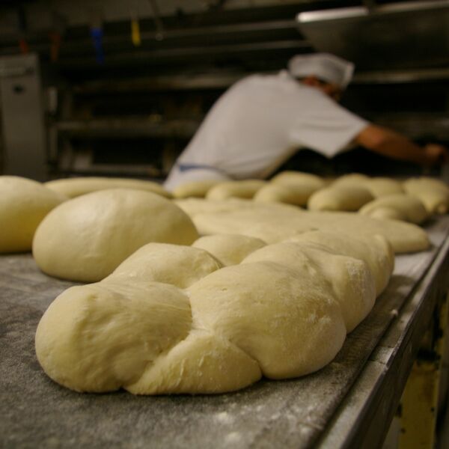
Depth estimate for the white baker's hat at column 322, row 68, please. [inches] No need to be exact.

That's 104 in.

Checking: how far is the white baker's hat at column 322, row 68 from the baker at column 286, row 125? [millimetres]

That's roughly 271 mm.

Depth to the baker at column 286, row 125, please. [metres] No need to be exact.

Its depth is about 2.58 m.

